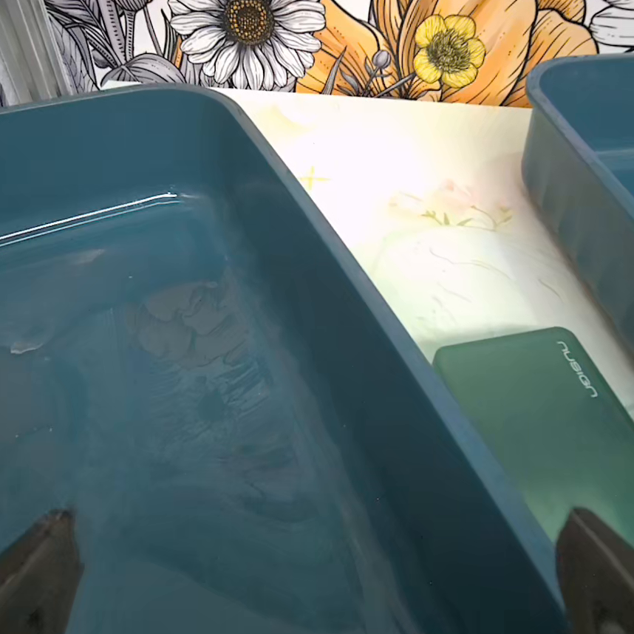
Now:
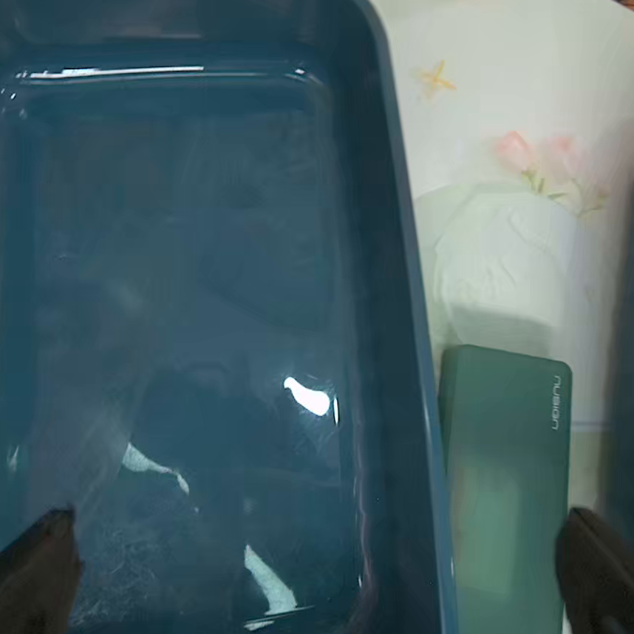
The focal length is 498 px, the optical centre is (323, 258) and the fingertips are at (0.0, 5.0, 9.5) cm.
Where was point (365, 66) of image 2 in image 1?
[239, 167]
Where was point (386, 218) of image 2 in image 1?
[302, 260]
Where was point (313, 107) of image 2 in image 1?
[197, 215]
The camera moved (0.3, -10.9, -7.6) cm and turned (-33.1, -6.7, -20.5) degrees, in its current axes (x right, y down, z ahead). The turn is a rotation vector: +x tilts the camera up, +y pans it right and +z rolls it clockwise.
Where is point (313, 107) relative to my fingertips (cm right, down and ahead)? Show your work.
Match in image 1: (197, 215)
Lens distortion: small
Without the rotation = (197, 215) rotated by (33.1, 6.7, 20.5) degrees = (321, -167)
Shift in y = -167 - 107 = -274 px
Pixels from centre = -167 - 258 = -425 px
Depth = (focal length * move down - pixels from centre * move ahead) / shift = (498 * (-10.9) - (-425) * (-7.6)) / (-274) = (-5428.2 - 3230) / (-274) = -8658.2 / (-274) = 31.6 cm
Right of the camera ≈ -0.6 cm
Down from the camera ≈ -9.0 cm
Offset = (right, down, depth) - fingertips = (-0.6, -9.0, 31.6) - (0.0, 5.0, 9.5) = (-0.6, -14.0, 22.1) cm
Is that point where the fingertips would close? no
